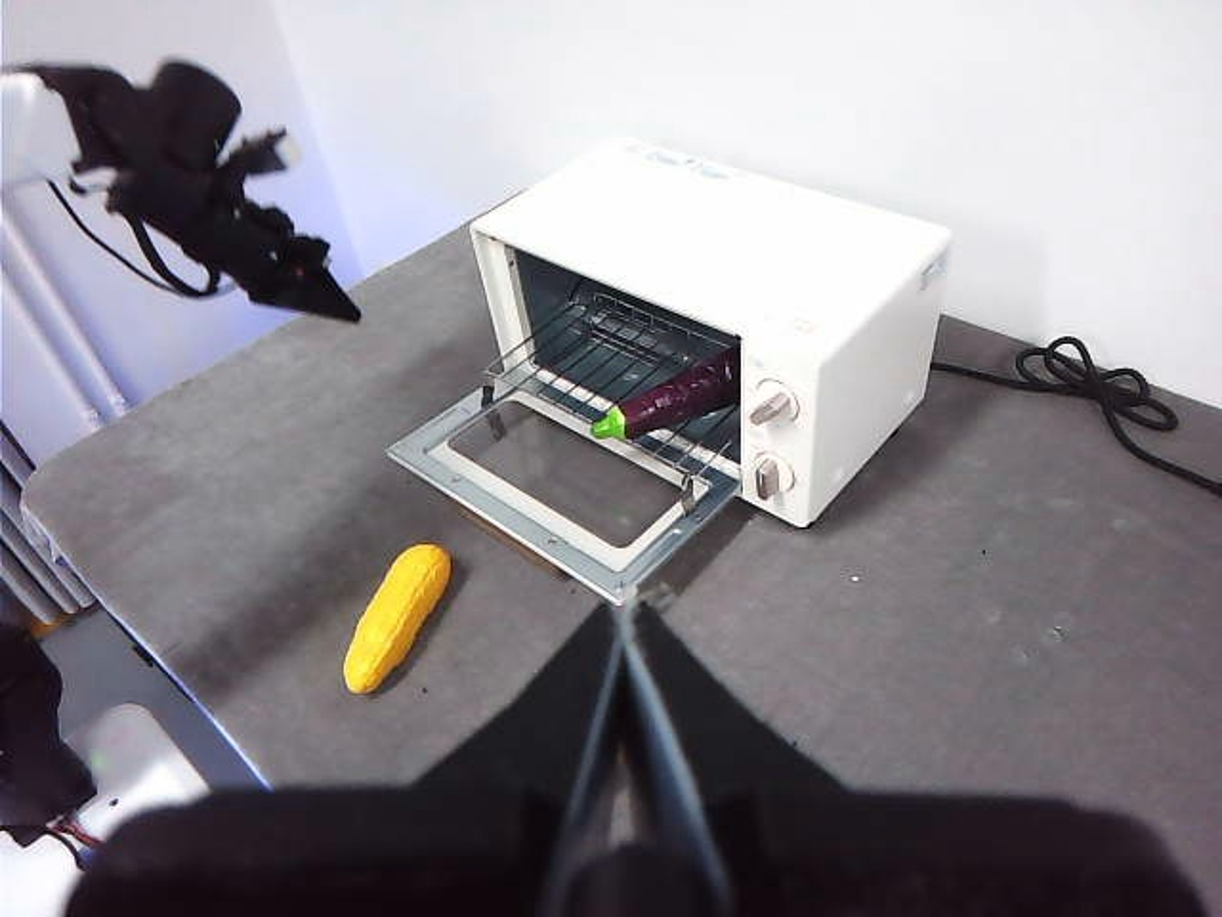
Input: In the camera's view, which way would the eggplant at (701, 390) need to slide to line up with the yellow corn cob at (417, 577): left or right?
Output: left
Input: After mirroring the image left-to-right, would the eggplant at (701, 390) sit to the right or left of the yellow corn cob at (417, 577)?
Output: left
